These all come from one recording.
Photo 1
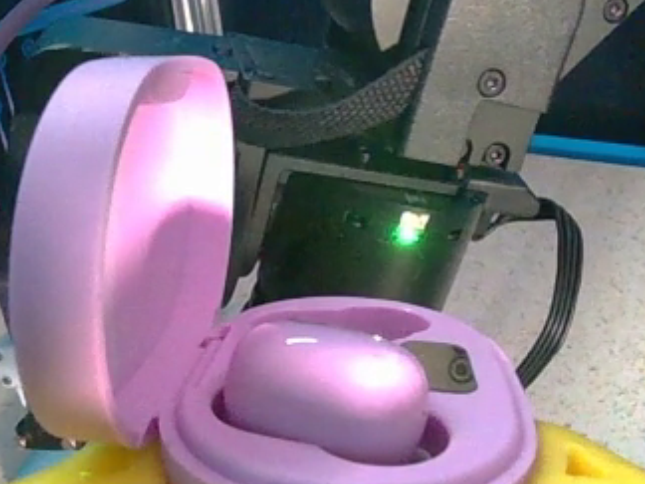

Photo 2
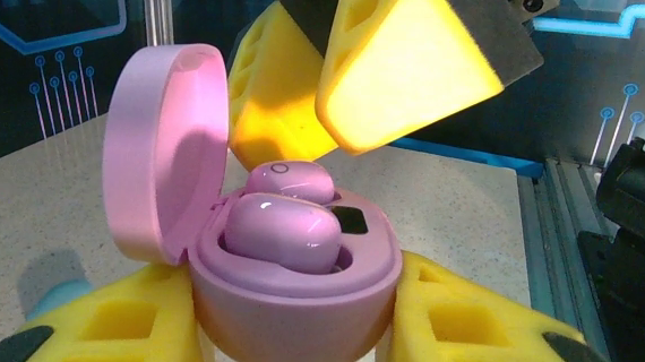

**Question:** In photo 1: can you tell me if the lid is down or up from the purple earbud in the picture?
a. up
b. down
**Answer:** a

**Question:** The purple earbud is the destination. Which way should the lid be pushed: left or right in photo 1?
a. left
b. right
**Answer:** b

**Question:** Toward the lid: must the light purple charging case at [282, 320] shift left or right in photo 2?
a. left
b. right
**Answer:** a

